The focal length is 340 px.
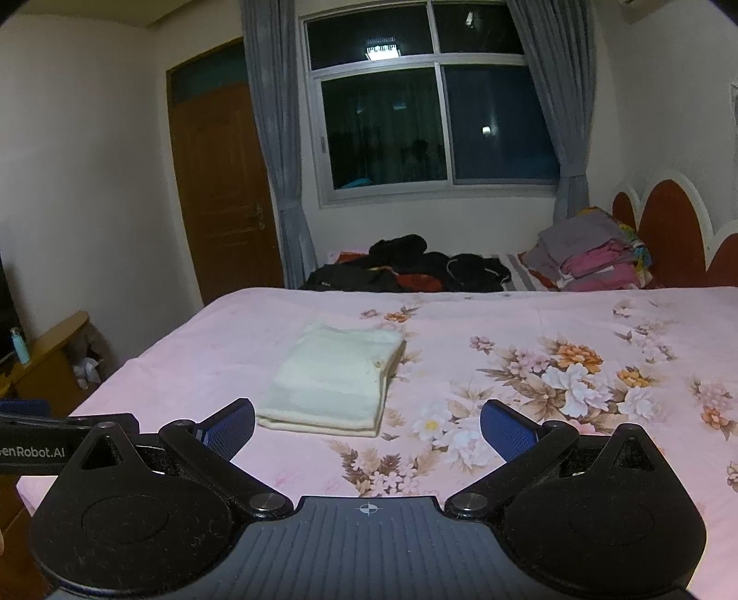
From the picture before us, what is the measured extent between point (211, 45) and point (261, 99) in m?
0.852

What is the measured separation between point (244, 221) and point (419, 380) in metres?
2.242

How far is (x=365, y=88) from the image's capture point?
1.949m

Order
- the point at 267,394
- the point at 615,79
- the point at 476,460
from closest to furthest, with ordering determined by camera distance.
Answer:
the point at 476,460, the point at 267,394, the point at 615,79

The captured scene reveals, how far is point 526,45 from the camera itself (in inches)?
58.88

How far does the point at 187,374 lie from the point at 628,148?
2577 millimetres

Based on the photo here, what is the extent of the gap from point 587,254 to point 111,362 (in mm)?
2970

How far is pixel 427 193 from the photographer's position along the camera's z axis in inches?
84.69

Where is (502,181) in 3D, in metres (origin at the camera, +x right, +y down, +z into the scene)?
(0.885, -0.911, 2.045)

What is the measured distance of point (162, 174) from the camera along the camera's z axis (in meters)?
2.277

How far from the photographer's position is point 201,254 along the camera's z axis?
2.576 meters

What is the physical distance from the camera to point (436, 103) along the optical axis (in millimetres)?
1918

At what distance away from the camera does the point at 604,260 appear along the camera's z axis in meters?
1.402

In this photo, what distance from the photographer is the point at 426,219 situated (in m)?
2.201

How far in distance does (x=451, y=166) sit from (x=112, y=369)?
8.817ft

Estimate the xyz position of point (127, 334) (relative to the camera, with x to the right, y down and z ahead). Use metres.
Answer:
(-1.742, 0.113, 2.034)

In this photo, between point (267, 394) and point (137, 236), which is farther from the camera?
point (137, 236)

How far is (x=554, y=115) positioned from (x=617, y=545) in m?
2.362

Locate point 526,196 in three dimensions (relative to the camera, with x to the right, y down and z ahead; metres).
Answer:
(1.039, -0.805, 2.011)

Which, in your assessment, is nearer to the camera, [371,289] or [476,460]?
[476,460]

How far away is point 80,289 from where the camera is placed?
5.282ft

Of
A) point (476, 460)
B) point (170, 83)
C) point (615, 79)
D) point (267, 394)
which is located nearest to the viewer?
point (476, 460)

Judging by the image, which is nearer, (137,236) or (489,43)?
(489,43)
